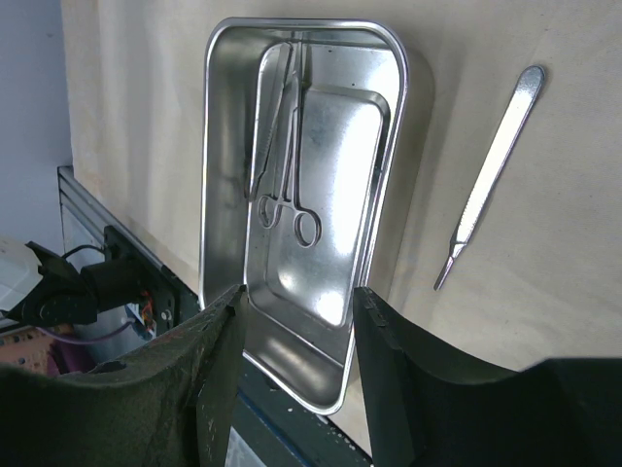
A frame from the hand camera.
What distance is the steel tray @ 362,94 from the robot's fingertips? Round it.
14 cm

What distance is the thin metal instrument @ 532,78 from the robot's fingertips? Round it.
14 cm

